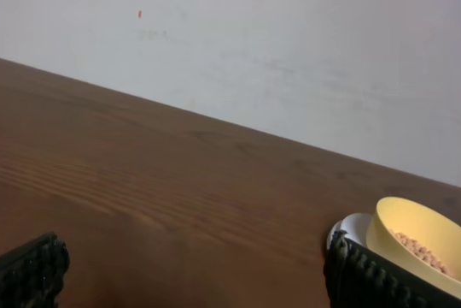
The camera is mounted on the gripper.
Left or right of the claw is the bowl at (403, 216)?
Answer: Right!
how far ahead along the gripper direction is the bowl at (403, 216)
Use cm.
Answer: 19.8 cm more.
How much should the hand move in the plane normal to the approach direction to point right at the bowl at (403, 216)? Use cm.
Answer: Shift 25.0 cm right and 14.3 cm down.
